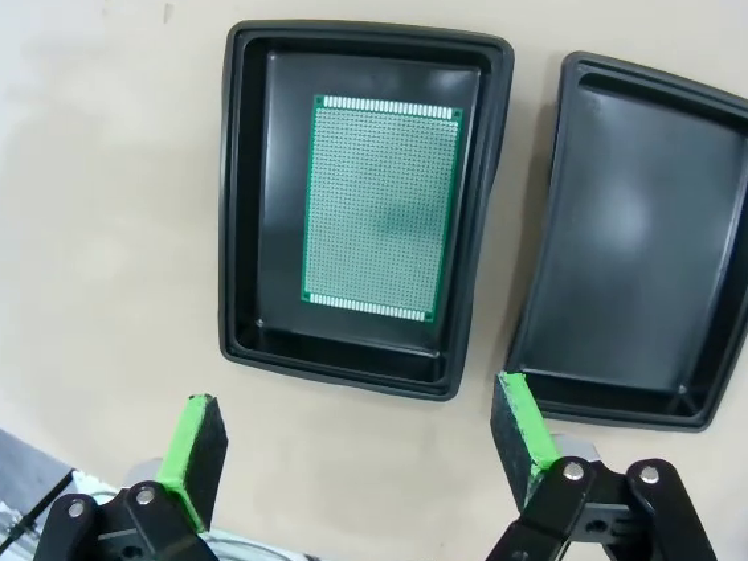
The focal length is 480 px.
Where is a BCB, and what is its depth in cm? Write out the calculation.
Position in the image: (383, 205)
Edges: (365, 310), (389, 100)
Span in the image = sqrt((389 - 365)^2 + (310 - 100)^2) = 211 px
Real span ≈ 11.8 cm
Distance from the camera = focal length * real span / span in the image = 480 * 11.8 / 211 = 26.8 cm
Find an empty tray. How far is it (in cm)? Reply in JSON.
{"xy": [645, 236], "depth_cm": 23.6}
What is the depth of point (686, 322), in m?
0.245
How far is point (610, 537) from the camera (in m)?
0.087
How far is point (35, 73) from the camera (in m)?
0.268
